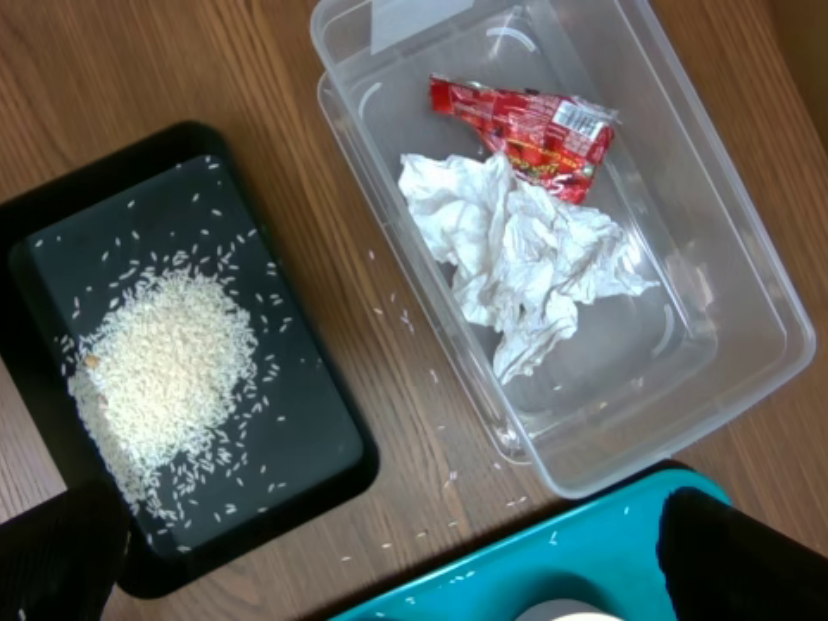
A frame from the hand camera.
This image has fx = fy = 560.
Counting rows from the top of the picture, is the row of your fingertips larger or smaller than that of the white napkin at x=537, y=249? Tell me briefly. The row number is larger for the fingertips.
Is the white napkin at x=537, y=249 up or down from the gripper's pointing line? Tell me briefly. Go down.
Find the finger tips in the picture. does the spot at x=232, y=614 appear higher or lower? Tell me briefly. The spot at x=232, y=614 is lower in the picture.
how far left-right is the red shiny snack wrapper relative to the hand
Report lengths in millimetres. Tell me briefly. Close to 109mm right.
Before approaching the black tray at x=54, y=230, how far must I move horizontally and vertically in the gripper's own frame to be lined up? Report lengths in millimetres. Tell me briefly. Move 240mm left and 48mm down.
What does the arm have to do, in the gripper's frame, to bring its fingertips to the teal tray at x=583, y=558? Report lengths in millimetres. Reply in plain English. 141mm right, 276mm down and 223mm forward to reach the teal tray at x=583, y=558.
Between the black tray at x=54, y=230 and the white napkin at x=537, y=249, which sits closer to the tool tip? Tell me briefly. The white napkin.
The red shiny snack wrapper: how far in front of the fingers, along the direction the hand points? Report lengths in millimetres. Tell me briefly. 332mm more.
